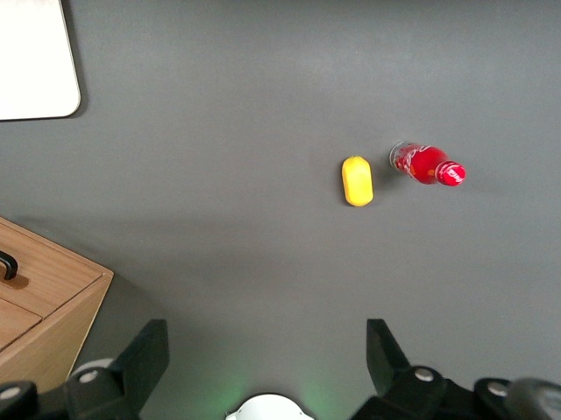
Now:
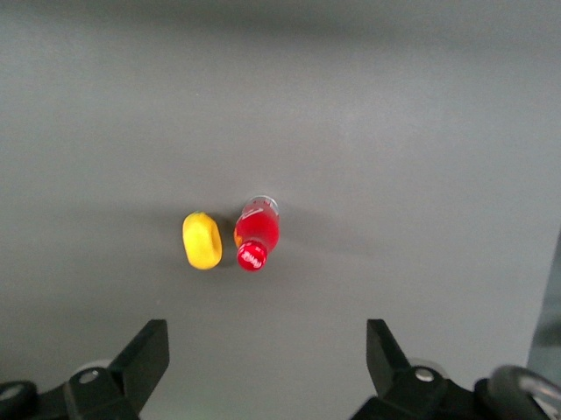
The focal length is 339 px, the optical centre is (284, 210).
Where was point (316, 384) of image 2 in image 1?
[443, 312]
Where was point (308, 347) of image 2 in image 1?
[437, 278]
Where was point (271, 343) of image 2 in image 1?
[405, 274]
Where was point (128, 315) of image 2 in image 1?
[283, 251]
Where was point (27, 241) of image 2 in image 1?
[203, 188]
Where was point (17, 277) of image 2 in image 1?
[192, 219]
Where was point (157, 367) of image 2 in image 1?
on the gripper
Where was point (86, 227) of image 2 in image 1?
[253, 173]
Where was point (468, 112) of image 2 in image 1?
out of view
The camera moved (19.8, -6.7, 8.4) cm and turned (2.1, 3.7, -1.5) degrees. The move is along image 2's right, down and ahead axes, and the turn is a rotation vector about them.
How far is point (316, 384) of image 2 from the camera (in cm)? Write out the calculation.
In image 1: (443, 312)
Lens distortion: small
With the camera's turn undone = (443, 312) rotated by (-2.1, -3.7, 1.5) degrees = (416, 327)
Parallax in x = 416 − 316 = 100 px
Pixels from centre = 416 − 284 = 132 px
Depth = (focal length × move right − pixels from centre × move ahead) ÷ parallax = (339 × 19.8 − 132 × 8.4) ÷ 100 = (6712.2 − 1108.8) ÷ 100 = 5603.4 ÷ 100 = 56.0 cm
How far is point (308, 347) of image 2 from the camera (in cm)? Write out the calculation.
In image 1: (437, 278)
Lens distortion: small
With the camera's turn undone = (437, 278) rotated by (-2.1, -3.7, 1.5) degrees = (411, 293)
Parallax in x = 411 − 308 = 103 px
Pixels from centre = 411 − 284 = 127 px
Depth = (focal length × move right − pixels from centre × move ahead) ÷ parallax = (339 × 19.8 − 127 × 8.4) ÷ 103 = (6712.2 − 1066.8) ÷ 103 = 5645.4 ÷ 103 = 54.8 cm
